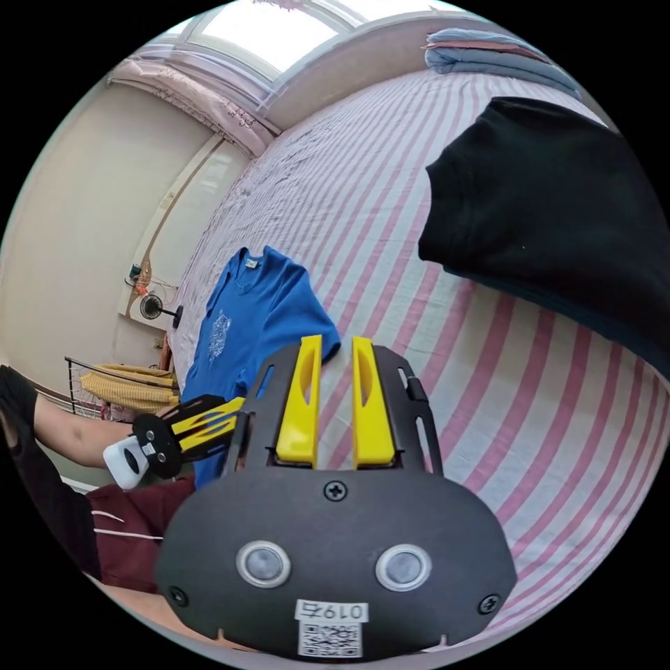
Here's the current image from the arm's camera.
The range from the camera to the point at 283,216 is 0.465 metres.
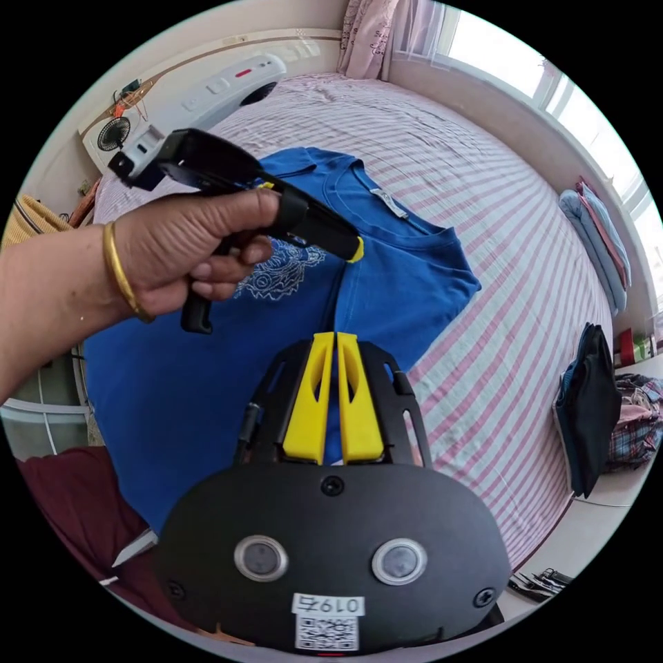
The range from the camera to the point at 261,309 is 0.232 metres.
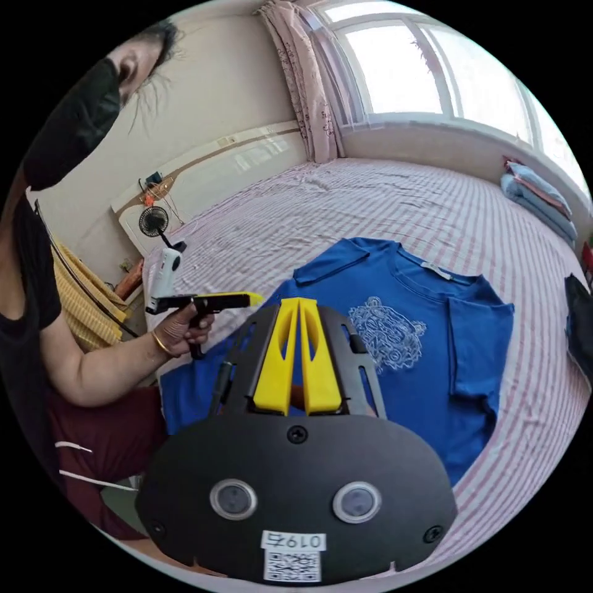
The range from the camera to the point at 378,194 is 0.705 metres.
